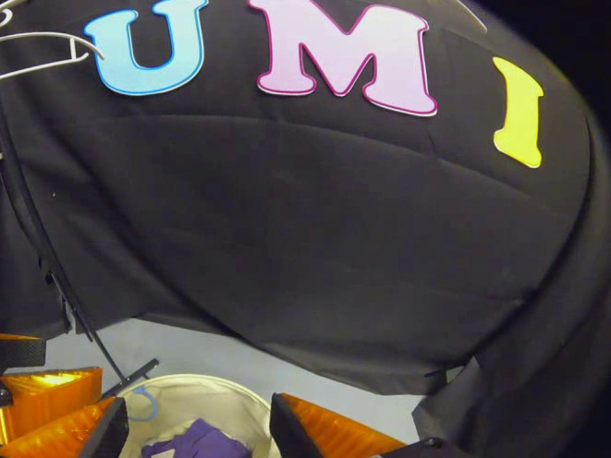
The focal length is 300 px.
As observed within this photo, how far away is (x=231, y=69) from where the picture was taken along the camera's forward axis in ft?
1.453

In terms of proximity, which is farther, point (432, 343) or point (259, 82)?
point (432, 343)

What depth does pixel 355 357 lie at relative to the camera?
73.0 cm

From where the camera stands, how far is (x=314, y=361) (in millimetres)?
760

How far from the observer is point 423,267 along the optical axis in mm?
566

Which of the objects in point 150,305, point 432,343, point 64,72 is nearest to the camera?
point 64,72

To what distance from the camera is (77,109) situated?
472 mm

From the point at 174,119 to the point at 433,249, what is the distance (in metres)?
0.563

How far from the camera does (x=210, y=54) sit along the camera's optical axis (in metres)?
0.430

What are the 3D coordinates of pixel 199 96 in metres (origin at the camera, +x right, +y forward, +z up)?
(-0.165, 0.467, 0.283)

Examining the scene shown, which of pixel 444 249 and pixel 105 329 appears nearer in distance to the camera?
pixel 444 249

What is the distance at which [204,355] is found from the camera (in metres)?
0.768

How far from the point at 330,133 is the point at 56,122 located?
2.058ft

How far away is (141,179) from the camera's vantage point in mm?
557

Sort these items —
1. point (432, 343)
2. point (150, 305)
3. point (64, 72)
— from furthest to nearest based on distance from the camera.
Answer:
point (150, 305) > point (432, 343) > point (64, 72)

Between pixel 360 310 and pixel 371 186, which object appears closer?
pixel 371 186

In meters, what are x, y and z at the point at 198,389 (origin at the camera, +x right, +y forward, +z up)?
(-0.167, 0.416, -0.317)

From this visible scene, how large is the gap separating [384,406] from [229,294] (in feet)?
2.004

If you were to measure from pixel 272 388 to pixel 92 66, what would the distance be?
1.040 meters

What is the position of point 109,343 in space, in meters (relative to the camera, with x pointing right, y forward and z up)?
(-0.612, 0.723, -0.422)

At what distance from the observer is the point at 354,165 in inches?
19.64

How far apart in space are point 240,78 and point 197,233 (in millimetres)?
382

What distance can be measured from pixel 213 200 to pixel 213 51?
0.343 metres
